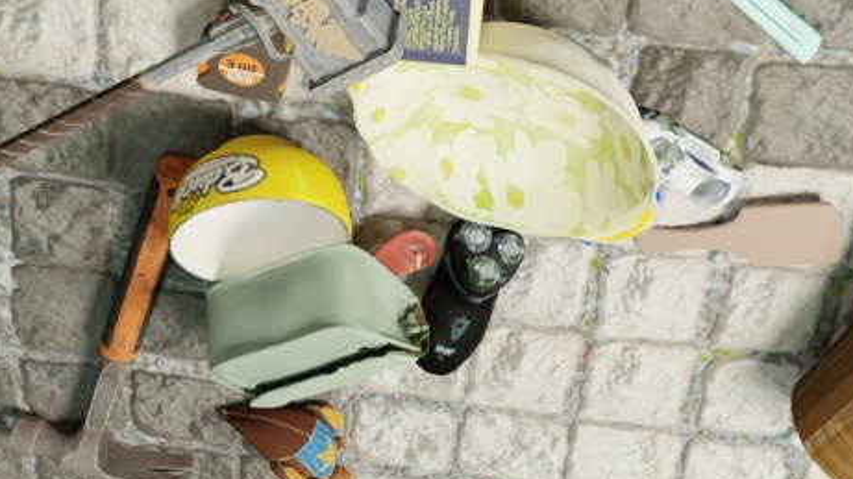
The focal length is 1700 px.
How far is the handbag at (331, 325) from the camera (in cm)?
112.5
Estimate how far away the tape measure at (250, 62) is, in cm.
106.7
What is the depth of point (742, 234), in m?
1.123
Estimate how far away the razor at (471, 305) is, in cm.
115.4
